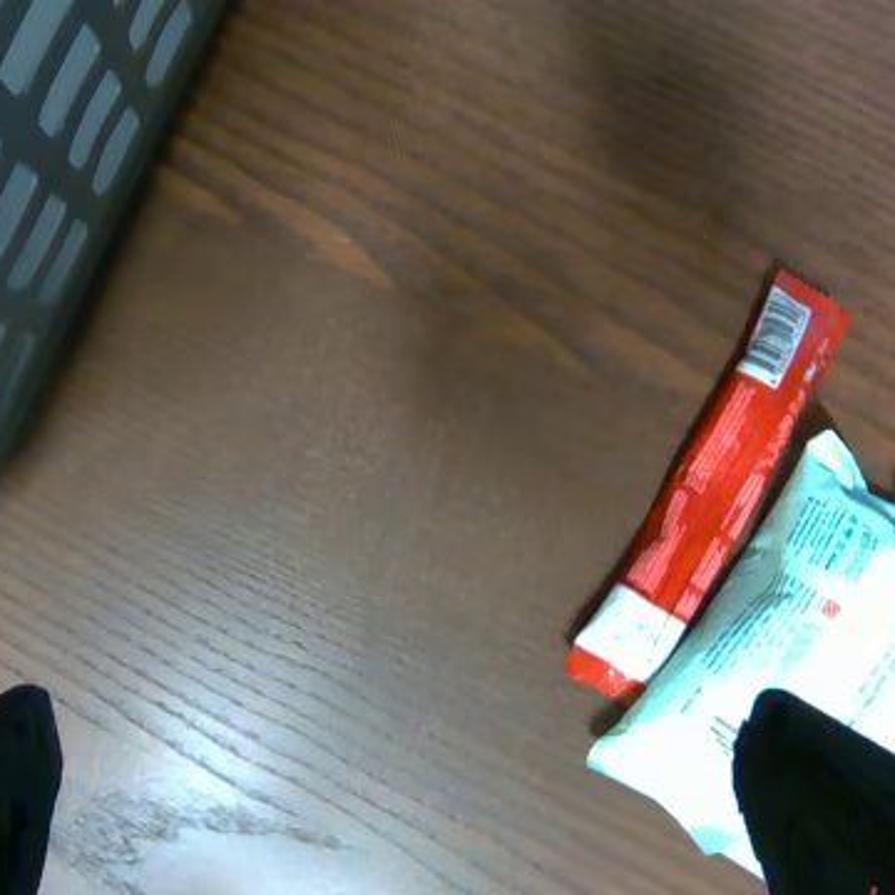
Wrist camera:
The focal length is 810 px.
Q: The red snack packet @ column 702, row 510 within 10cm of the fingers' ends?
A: No.
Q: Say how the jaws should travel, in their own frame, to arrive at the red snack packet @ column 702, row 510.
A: 10.4cm to the right, 6.4cm down, 16.1cm forward.
